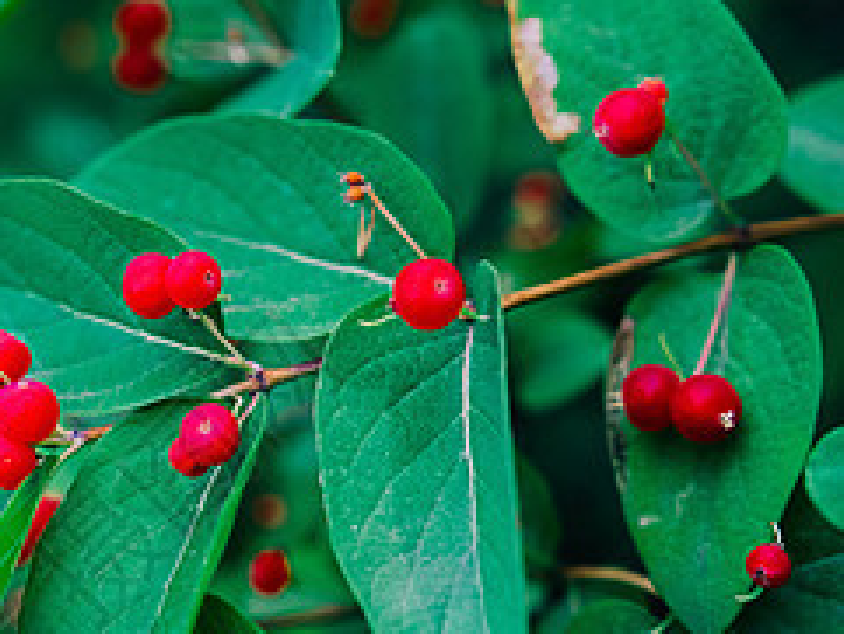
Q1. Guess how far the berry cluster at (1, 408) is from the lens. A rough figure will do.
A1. 25 cm

